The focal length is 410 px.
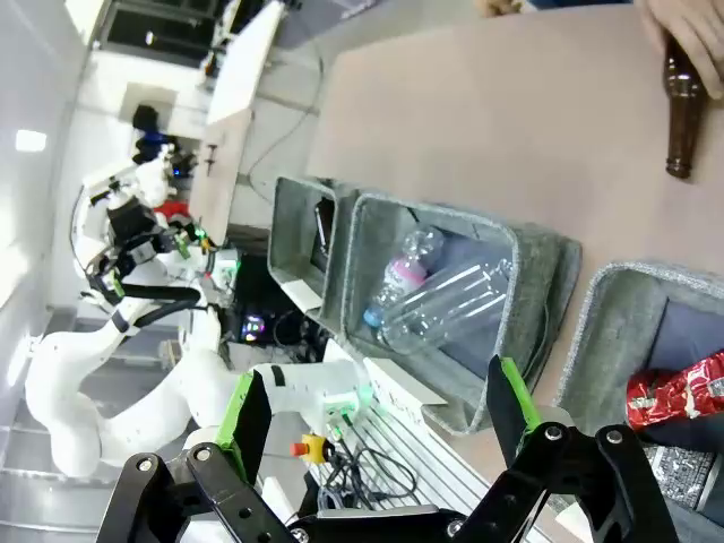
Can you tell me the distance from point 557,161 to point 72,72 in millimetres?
5088

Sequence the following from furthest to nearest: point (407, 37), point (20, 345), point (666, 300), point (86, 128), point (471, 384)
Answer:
point (86, 128)
point (20, 345)
point (407, 37)
point (471, 384)
point (666, 300)

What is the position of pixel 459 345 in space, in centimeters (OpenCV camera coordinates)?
(13.0, 7.6, 49.3)

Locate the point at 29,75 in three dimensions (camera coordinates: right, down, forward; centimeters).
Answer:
(-283.6, -182.5, 243.7)

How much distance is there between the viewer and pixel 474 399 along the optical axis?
1.475 feet

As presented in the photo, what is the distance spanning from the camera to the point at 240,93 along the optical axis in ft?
5.606

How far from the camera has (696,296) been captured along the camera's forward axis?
0.246 meters

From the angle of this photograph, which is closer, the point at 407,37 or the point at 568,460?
the point at 568,460

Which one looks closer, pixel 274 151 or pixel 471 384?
pixel 471 384

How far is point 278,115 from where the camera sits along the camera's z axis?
5.583 feet

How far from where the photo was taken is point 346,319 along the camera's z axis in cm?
57.9

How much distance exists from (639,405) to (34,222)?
4713 mm

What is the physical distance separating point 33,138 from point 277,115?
120.24 inches

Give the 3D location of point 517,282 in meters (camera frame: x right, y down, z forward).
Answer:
(0.135, -0.001, 0.323)

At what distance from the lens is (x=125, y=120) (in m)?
4.097

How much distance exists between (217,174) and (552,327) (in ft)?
5.697

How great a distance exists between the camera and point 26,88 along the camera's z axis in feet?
8.088

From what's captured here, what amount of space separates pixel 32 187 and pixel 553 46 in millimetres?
4415

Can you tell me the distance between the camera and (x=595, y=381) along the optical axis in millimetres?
304

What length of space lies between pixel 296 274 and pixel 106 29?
4968 mm

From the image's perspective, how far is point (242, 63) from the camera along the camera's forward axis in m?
1.796

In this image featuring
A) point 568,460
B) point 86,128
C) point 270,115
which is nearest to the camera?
point 568,460

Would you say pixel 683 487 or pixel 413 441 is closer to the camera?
pixel 683 487
